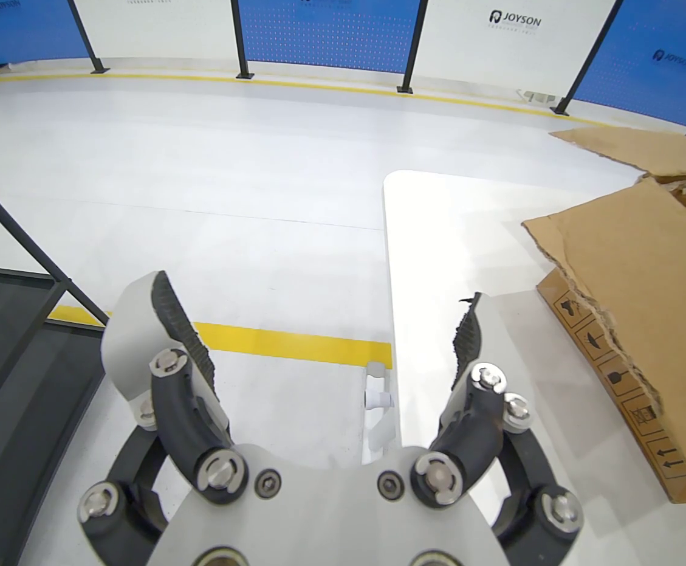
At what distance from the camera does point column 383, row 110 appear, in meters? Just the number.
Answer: 2.177
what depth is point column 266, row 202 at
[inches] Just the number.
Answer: 56.2
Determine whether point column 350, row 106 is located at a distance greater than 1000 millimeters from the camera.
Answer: Yes
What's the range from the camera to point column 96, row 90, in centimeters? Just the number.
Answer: 201.8
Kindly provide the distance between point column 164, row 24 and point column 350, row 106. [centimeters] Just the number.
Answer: 164.7
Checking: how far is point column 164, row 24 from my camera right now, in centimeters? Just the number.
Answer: 208.8
